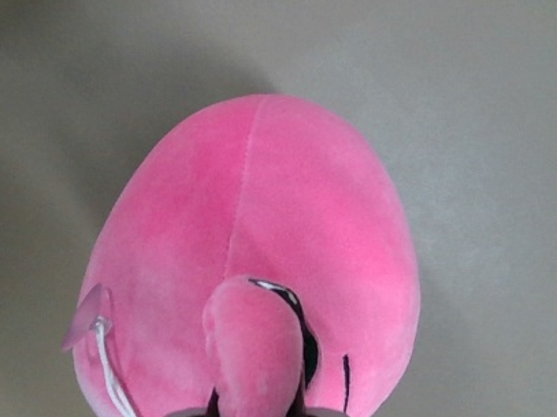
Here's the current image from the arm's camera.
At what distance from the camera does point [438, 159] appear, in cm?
The camera is 39.9 cm from point [438, 159].
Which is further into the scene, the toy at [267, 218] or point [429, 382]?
Point [429, 382] is the farther one.
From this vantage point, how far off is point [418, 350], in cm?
Close to 41.9 cm.
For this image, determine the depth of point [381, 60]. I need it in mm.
Approximately 393 mm.
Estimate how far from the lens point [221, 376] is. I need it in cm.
Looks like 12.9 cm.
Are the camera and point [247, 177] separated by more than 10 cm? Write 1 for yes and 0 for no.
1
